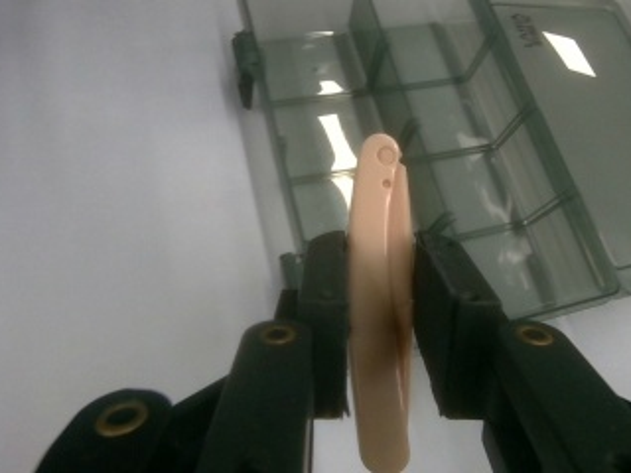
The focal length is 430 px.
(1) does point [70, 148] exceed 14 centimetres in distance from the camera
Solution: yes
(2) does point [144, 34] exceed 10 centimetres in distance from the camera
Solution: yes
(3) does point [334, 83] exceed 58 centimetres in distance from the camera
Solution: no
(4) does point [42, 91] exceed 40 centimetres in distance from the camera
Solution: no
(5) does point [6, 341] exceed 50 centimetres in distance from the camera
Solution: no
